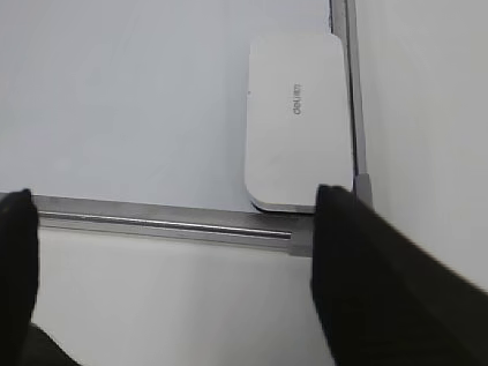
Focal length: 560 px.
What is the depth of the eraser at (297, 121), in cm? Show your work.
True size ≈ 6.3 cm
Edge pixels: (246, 121), (350, 121)
Size in the image = 350 - 246 = 104 px
Depth = focal length * true size / size in the image = 560 * 6.3 / 104 = 33.9 cm
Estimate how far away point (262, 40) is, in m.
0.393
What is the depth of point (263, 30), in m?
0.438
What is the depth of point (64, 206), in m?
0.370
